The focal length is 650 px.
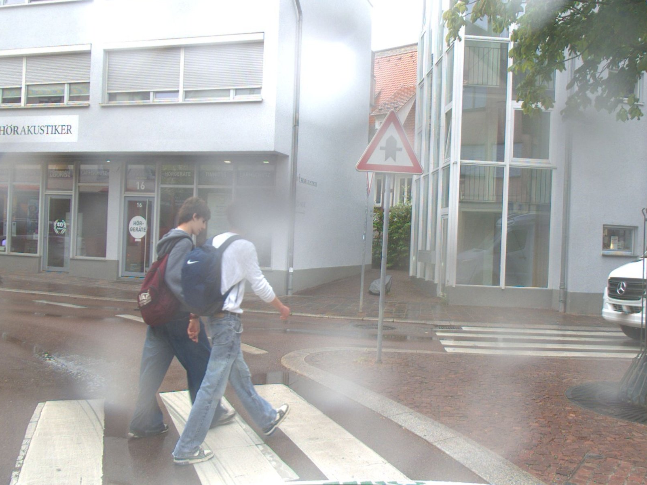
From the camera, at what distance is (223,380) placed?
4.54m

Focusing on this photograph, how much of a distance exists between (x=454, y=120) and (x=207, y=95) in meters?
6.25

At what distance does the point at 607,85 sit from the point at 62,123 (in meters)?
14.7

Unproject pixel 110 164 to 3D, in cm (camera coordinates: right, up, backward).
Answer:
(-596, 209, -1842)

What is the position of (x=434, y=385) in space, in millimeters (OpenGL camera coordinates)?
(1167, -1439, -6862)

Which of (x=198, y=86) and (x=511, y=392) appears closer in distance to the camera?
(x=511, y=392)

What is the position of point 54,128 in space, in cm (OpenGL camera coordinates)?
(-731, 295, -1793)

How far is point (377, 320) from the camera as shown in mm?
13083

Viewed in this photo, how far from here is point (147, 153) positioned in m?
17.3

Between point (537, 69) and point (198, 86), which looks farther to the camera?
point (198, 86)

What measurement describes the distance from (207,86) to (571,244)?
9.70 m

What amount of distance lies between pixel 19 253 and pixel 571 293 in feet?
57.3

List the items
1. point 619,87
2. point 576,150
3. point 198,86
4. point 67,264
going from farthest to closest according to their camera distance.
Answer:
point 67,264 > point 198,86 > point 576,150 > point 619,87

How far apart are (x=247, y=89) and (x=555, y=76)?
9621 mm

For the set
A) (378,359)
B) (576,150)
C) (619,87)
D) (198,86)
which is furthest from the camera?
(198,86)

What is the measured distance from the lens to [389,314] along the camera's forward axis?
13.9 metres

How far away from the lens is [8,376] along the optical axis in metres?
7.10

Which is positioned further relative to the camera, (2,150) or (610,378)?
(2,150)

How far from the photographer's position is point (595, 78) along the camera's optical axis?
24.2 ft

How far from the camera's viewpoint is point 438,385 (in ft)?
23.0

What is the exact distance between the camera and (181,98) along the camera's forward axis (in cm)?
1671

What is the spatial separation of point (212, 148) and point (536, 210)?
8350 millimetres

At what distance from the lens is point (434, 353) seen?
870cm
